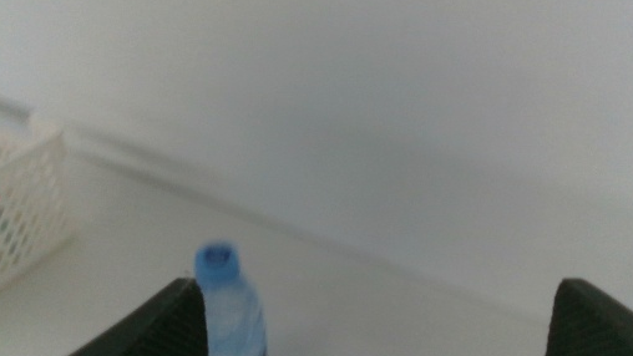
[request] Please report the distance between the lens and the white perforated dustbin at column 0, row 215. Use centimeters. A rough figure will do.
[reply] 56
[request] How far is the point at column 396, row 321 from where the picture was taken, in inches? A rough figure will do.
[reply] 23
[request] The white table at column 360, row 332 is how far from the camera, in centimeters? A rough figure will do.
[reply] 57
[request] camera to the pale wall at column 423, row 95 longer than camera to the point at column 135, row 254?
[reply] Nope.
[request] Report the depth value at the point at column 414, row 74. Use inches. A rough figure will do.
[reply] 19
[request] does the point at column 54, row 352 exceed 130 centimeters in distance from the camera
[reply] Nope.
